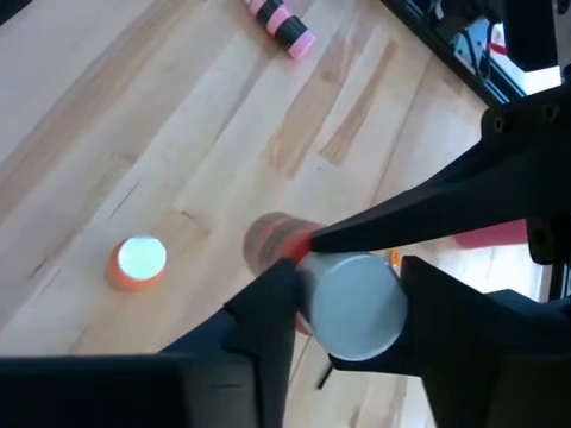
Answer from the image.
Query: Tell me the depth offset from pixel column 345, row 119 to pixel column 496, row 52.
Options: 146mm | 34mm | 70mm | 16mm
Result: 146mm
Query: Pixel column 87, row 181 is how far from the camera?
Options: 331mm | 724mm
Result: 331mm
Query: Depth to pixel column 132, row 119, please.
Options: 69mm | 357mm | 207mm | 120mm
Result: 357mm
Query: Given pixel column 234, row 231 and pixel column 41, row 186, return the one farther from the camera.
Options: pixel column 41, row 186 | pixel column 234, row 231
Result: pixel column 234, row 231
Query: How far is pixel column 132, row 119 located from pixel column 41, row 186?
Options: 143mm | 92mm
Result: 92mm
